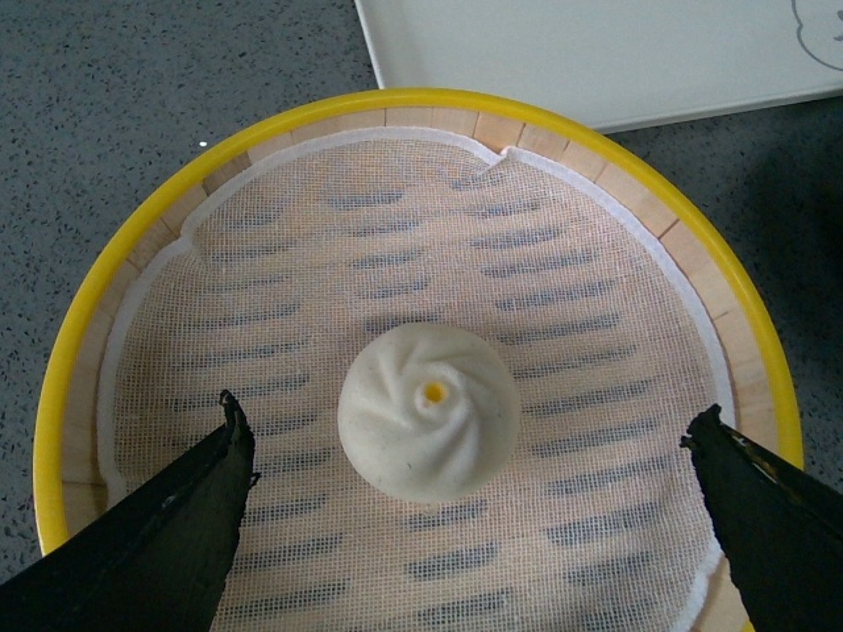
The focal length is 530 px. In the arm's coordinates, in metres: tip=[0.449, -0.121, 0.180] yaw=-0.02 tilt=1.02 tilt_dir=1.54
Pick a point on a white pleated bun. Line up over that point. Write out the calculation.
White pleated bun: at (428, 412)
Spot straight below the gripper: (443, 487)
Offset right in the picture ≈ -0.004 m
Offset up in the picture ≈ 0.018 m
Picture right, in the arm's axes = (cos(yaw), sin(yaw)) = (cos(-0.02), sin(-0.02)) = (1.000, -0.020)
Picture up, in the arm's axes = (-sin(yaw), cos(yaw)) = (0.020, 1.000)
Move = offset right × picture right + offset up × picture up = -0.004 × (1.000, -0.020) + 0.018 × (0.020, 1.000) = (-0.004, 0.018) m
Goal = tip + move = (0.449, -0.121) + (-0.004, 0.018) = (0.445, -0.103) m
Distance to move = √((-0.004)² + 0.018²) = 0.018 m
Lined up to begin with (within 0.02 m)? 0.018 < 0.02, so yes
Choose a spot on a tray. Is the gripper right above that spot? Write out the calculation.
Tray: at (593, 54)
Spot straight below the gripper: (443, 487)
Offset right in the picture ≈ 0.086 m
Offset up in the picture ≈ 0.237 m
Picture right, in the arm's axes = (cos(yaw), sin(yaw)) = (cos(-0.02), sin(-0.02)) = (1.000, -0.020)
Picture up, in the arm's axes = (-sin(yaw), cos(yaw)) = (0.020, 1.000)
Move = offset right × picture right + offset up × picture up = 0.086 × (1.000, -0.020) + 0.237 × (0.020, 1.000) = (0.091, 0.235) m
Goal = tip + move = (0.449, -0.121) + (0.091, 0.235) = (0.540, 0.114) m
Distance to move = √(0.091² + 0.235²) = 0.252 m
Lined up (within 0.02 m)? 0.252 ≥ 0.02, so no
